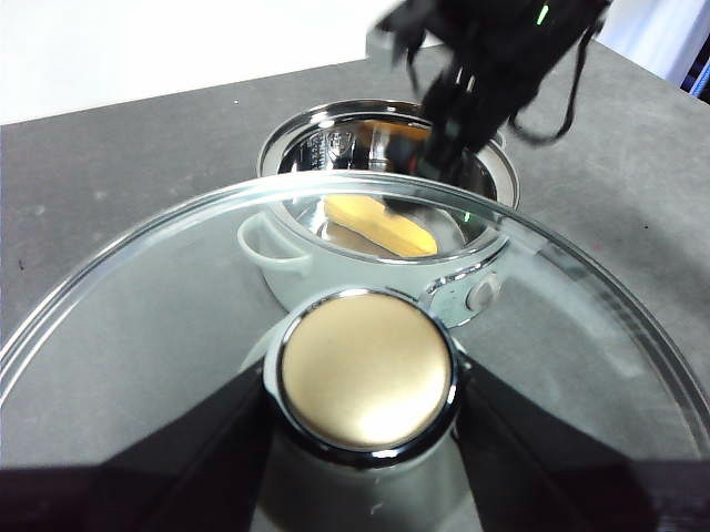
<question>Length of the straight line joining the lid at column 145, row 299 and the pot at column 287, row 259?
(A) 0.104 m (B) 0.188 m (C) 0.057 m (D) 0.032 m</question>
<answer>B</answer>
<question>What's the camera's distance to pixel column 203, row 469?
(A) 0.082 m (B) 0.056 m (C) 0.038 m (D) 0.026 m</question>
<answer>A</answer>
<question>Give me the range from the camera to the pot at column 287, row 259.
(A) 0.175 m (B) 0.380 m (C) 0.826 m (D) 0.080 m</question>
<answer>B</answer>
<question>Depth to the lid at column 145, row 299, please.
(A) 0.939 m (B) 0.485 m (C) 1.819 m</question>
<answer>B</answer>
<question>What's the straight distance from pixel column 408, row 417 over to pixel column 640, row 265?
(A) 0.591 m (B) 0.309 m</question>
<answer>A</answer>
